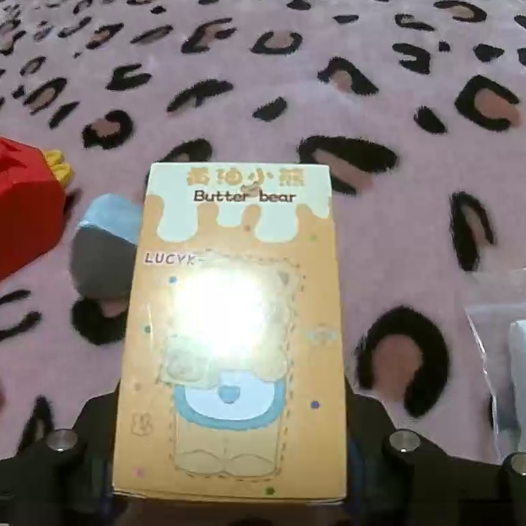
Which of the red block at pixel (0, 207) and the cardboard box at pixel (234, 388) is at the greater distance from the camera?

Of the red block at pixel (0, 207) and the cardboard box at pixel (234, 388), the more distant from the viewpoint is the red block.

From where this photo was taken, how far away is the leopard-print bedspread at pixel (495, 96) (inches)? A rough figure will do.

The leopard-print bedspread at pixel (495, 96) has a depth from the camera of 6 inches.

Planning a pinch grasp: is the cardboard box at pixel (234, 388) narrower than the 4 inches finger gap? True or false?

true

